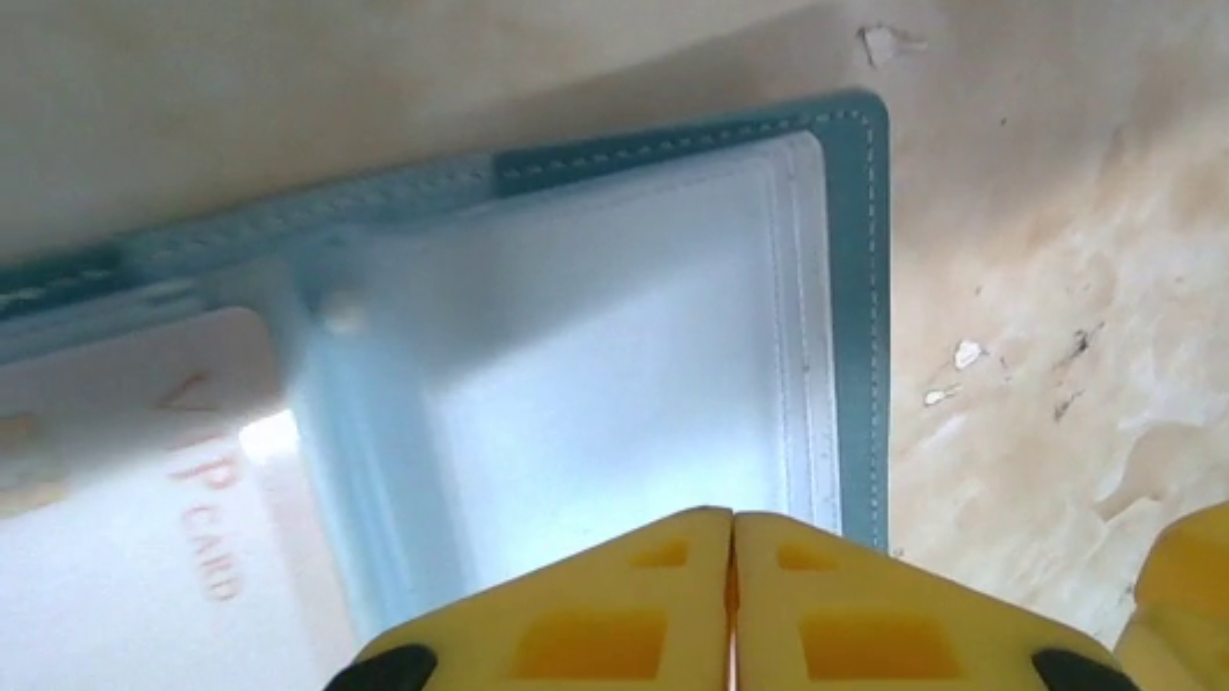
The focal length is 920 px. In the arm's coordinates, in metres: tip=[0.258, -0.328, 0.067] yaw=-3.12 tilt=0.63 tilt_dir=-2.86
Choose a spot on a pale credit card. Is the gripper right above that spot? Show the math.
Pale credit card: pixel (140, 527)
Going straight down, the gripper lands at: (569, 402)
Offset right in the image ≈ -0.051 m
Offset up in the image ≈ -0.003 m
Image right, in the arm's axes = (cos(yaw), sin(yaw)) = (cos(-3.12), sin(-3.12)) = (-1.000, -0.022)
Image up, in the arm's axes = (-sin(yaw), cos(yaw)) = (0.022, -1.000)
Move = offset right · image right + offset up · image up = -0.051 · (-1.000, -0.022) + (-0.003) · (0.022, -1.000) = (0.051, 0.004) m
Target = tip + move = (0.258, -0.328) + (0.051, 0.004) = (0.309, -0.324) m
Distance to move = √(0.051² + 0.004²) = 0.051 m
Lined up (within 0.02 m)? 0.051 ≥ 0.02, so no
